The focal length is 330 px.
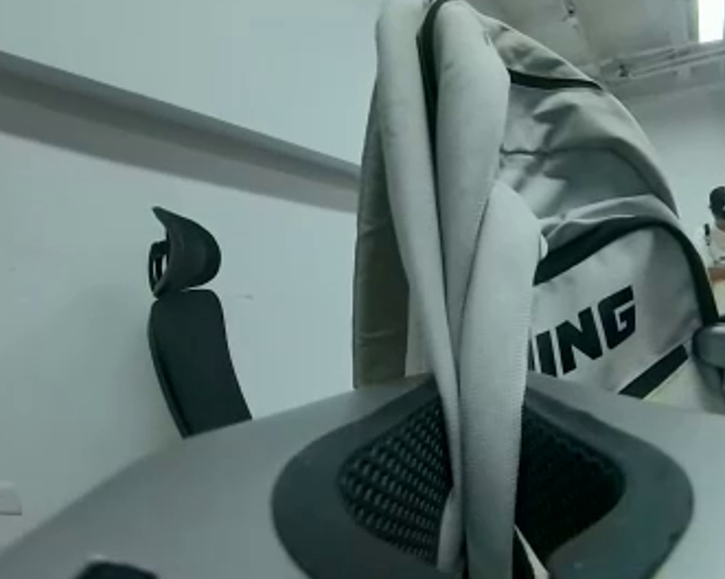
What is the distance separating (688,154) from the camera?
6.425ft

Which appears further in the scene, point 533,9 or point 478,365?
point 533,9

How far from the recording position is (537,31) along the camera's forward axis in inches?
67.63

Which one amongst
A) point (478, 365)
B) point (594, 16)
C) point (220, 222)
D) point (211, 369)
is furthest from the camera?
point (594, 16)

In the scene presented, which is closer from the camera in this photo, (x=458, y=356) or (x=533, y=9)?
(x=458, y=356)

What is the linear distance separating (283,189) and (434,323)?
1.112 m

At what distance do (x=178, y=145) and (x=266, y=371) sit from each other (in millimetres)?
737

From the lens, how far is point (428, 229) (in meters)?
0.101

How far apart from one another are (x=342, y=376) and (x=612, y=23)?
9.947ft

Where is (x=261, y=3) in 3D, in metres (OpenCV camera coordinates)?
(-0.378, -0.848, 0.817)

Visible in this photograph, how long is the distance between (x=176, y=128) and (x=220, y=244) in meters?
0.363

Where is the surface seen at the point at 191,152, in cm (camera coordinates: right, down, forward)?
(-52.7, -37.6, 93.2)

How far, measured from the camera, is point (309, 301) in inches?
47.81

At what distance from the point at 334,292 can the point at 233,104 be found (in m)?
0.713

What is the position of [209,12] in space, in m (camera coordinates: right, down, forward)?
(-0.493, -0.733, 0.742)

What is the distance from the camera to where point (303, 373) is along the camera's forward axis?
121.8 cm

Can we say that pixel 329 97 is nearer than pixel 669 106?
Yes

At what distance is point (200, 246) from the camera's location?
0.826m

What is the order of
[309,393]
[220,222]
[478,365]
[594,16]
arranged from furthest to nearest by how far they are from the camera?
[594,16] → [309,393] → [220,222] → [478,365]

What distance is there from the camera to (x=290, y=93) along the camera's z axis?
0.935m

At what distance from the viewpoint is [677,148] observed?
2.031m

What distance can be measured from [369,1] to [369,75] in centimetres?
34.6

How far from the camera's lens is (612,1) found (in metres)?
1.314
